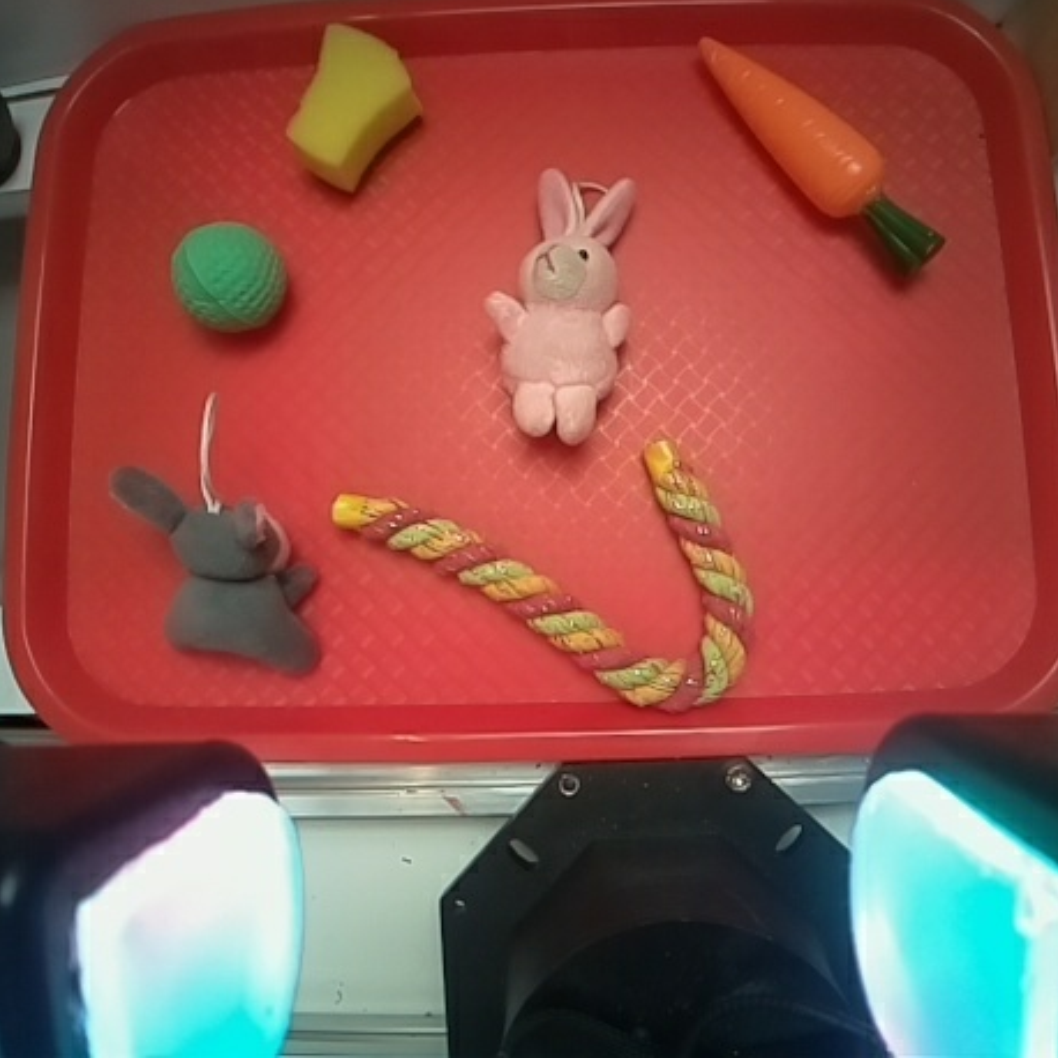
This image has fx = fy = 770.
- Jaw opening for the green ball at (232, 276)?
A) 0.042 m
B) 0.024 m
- A)
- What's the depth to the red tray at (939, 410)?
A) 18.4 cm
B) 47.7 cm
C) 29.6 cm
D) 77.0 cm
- C)
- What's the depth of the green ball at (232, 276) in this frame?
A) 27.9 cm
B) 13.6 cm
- A)
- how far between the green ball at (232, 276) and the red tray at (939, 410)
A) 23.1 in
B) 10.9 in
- B)
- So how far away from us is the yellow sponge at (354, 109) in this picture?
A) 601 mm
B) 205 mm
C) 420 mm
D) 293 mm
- D)
